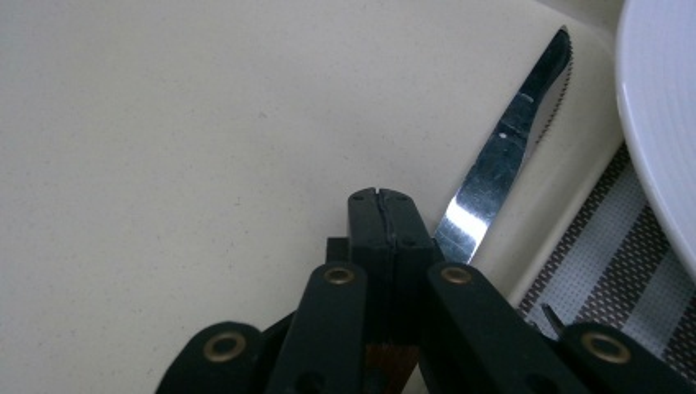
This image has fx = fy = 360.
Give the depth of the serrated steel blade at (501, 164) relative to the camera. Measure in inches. 4.6 in
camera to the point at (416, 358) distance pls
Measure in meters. 0.079 m
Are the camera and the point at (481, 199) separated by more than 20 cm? no
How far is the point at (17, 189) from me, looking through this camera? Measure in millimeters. 128 mm
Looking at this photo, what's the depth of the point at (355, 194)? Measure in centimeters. 9.8 cm
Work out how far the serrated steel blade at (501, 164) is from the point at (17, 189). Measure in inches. 6.7 in
